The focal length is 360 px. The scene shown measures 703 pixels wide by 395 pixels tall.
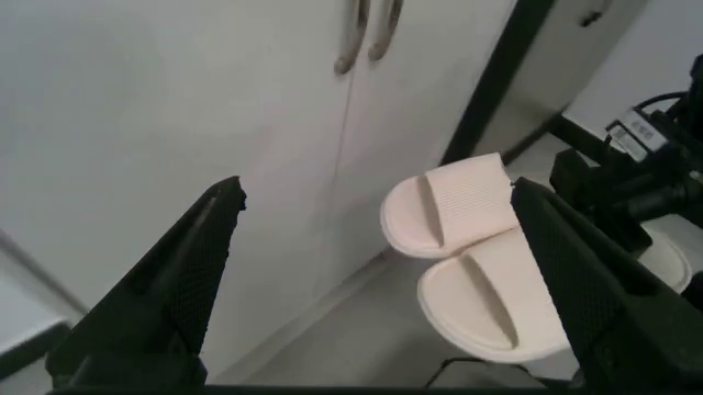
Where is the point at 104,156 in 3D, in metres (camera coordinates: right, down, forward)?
(-0.144, -0.028, 0.210)

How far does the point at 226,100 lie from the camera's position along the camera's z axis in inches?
10.06

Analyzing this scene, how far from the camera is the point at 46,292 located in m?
0.222

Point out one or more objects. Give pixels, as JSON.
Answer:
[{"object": "cream slippers", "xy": [472, 263]}]

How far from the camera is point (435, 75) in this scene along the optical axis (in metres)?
0.480

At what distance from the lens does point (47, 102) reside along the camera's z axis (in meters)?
0.177

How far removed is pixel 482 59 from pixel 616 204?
1.191ft

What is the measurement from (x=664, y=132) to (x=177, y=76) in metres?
0.327

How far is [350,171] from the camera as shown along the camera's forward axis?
1.410ft

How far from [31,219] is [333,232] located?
319 millimetres

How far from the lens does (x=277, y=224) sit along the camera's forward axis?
373 mm

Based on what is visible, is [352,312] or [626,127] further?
[352,312]

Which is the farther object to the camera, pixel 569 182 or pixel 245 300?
pixel 245 300

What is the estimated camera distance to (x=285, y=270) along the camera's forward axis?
17.04 inches

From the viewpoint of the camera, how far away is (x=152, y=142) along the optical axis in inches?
8.98

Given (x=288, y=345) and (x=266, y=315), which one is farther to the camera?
(x=288, y=345)

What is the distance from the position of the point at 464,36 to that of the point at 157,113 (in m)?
0.412

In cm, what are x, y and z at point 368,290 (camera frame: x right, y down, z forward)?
(4.9, 20.6, 85.1)
